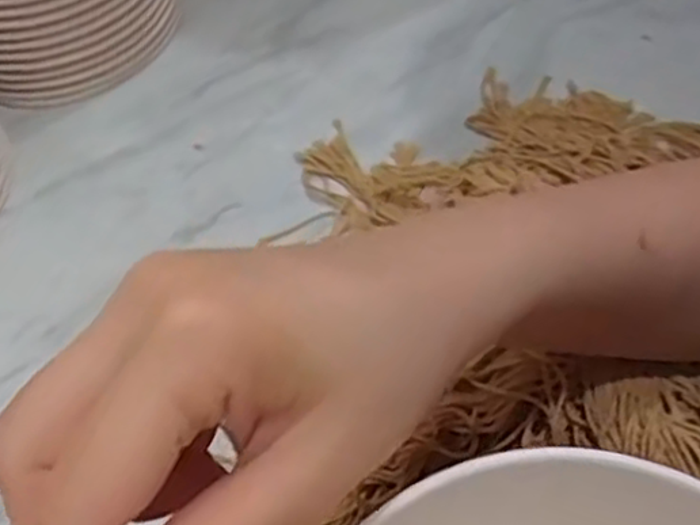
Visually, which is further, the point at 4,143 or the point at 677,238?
the point at 4,143

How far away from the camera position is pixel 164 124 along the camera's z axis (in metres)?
0.539

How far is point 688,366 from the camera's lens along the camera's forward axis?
1.215ft

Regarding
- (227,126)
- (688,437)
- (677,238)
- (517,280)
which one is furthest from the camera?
(227,126)

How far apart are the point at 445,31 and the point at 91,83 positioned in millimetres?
229

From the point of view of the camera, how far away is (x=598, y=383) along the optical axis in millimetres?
361

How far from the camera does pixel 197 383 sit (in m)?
0.195

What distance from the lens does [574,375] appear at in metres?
0.360

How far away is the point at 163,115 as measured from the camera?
544 millimetres

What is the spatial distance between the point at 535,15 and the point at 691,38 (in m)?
0.101

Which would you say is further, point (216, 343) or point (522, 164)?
point (522, 164)

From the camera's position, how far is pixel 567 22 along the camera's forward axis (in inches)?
22.67

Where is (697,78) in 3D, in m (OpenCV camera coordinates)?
(0.217, -0.115, 0.539)

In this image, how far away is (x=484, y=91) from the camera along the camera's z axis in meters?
0.540

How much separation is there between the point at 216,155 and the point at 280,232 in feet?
0.223

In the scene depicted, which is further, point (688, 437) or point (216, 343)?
point (688, 437)

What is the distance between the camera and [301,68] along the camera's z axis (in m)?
0.563

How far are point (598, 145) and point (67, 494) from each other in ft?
1.186

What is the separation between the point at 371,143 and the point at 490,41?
11.0 cm

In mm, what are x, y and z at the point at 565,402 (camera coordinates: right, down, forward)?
(88, 56, 364)

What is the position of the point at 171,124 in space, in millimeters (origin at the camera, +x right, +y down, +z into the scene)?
(-108, -85, 538)

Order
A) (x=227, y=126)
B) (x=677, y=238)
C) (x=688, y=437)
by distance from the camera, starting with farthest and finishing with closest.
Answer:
(x=227, y=126)
(x=688, y=437)
(x=677, y=238)

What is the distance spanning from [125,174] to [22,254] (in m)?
0.071
